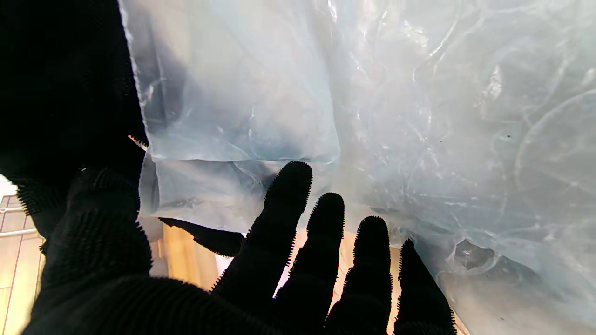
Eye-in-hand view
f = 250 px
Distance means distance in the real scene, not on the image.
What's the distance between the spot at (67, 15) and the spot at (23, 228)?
498mm
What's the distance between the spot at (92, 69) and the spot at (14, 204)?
517mm
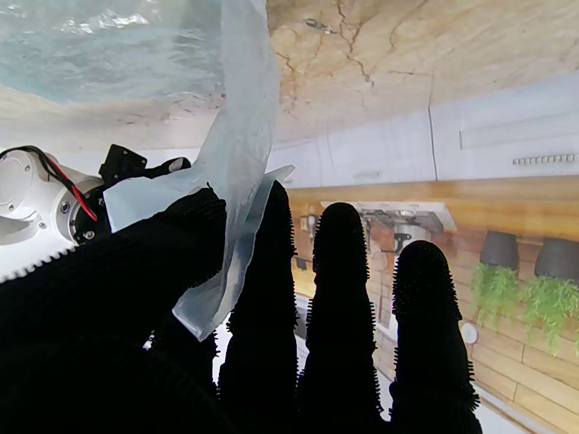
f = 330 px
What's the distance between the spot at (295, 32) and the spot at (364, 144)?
548mm
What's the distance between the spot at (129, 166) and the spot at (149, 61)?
138mm
